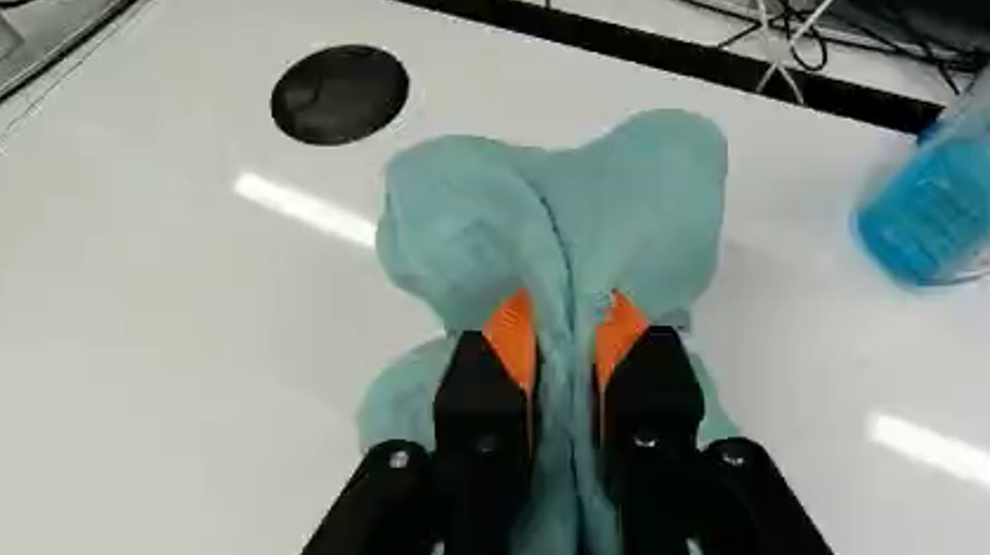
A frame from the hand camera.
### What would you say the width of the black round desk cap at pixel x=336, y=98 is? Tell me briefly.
Edge to edge, the black round desk cap at pixel x=336, y=98 spans 8.8 cm.

